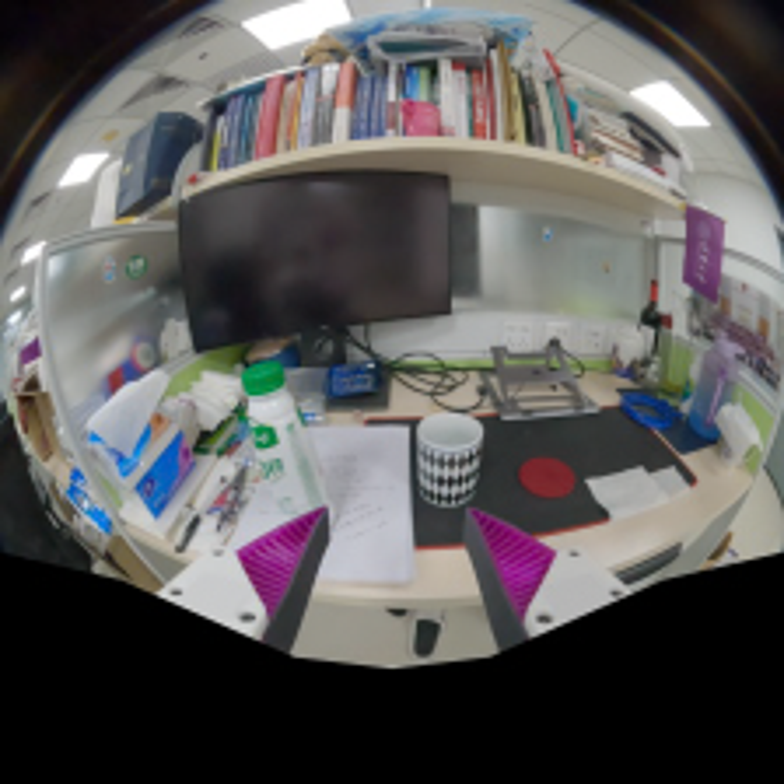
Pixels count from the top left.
patterned cup pixel: [449, 460]
tabletop (x, y): [491, 558]
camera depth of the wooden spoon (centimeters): wooden spoon not visible
